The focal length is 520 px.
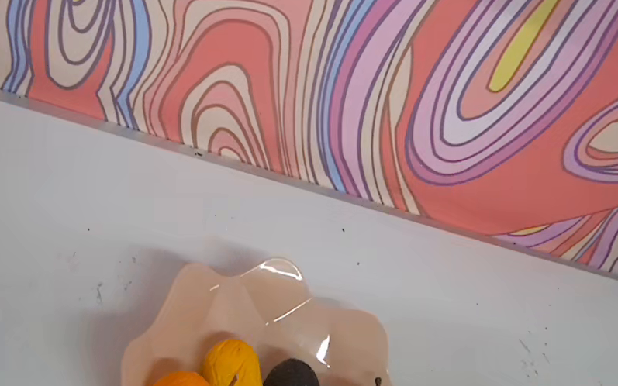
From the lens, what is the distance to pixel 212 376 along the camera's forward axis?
388mm

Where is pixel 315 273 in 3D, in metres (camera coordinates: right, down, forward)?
(0.003, 0.084, 0.587)

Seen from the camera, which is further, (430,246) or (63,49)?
(430,246)

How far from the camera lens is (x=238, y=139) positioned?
66.3cm

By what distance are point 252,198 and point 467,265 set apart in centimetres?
30.5

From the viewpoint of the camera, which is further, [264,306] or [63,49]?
[63,49]

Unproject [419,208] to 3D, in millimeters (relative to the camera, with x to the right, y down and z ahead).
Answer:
(147, 21, 783)

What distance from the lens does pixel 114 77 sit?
0.581 meters

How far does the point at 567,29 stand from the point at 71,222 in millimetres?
567

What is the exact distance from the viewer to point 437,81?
2.176 ft

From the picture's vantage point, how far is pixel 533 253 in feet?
2.850

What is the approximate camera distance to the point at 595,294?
0.830 metres

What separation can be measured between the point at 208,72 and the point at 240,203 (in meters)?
0.148

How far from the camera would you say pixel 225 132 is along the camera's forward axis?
65.4 cm

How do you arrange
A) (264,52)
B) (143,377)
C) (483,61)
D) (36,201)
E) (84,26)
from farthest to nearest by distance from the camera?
(483,61)
(264,52)
(84,26)
(36,201)
(143,377)

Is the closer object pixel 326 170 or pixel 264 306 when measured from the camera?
pixel 264 306

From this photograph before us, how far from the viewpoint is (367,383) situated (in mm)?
472

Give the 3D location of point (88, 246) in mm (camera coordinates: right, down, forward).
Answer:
(-209, 48, 461)

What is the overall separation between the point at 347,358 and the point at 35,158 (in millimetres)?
361

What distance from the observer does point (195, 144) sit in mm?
655

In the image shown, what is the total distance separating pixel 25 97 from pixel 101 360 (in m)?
0.338

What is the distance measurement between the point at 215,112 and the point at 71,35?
7.33 inches

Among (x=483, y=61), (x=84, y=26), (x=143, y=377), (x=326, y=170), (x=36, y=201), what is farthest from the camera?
(x=326, y=170)
